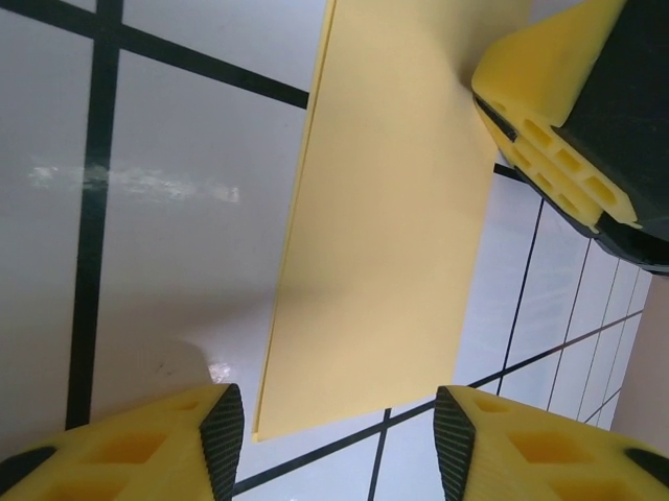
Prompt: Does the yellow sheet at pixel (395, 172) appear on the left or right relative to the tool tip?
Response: right

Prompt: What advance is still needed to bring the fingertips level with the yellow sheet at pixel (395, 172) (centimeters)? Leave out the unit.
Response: 5.3

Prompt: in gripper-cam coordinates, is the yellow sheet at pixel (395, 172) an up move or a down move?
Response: up

